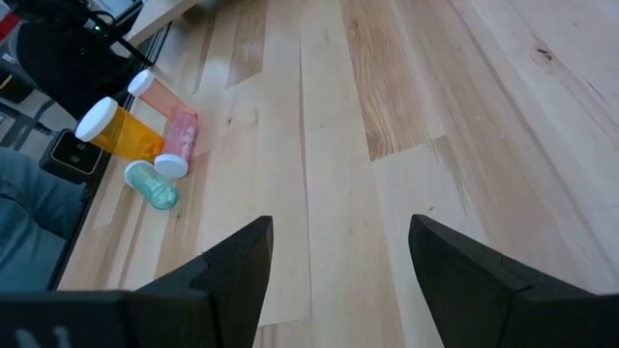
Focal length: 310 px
TCP-closest the wide white cap @ <170, 164> or the pale yellowish bottle:
the wide white cap
